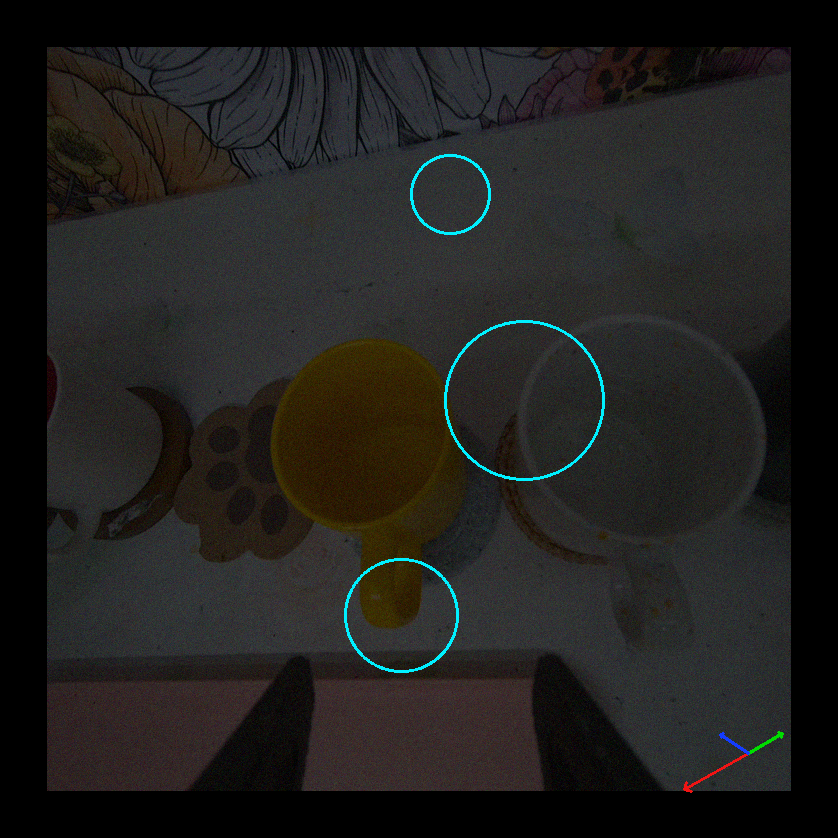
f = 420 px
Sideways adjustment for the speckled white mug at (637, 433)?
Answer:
Right 0.130 m
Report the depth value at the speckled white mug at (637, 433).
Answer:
0.245 m
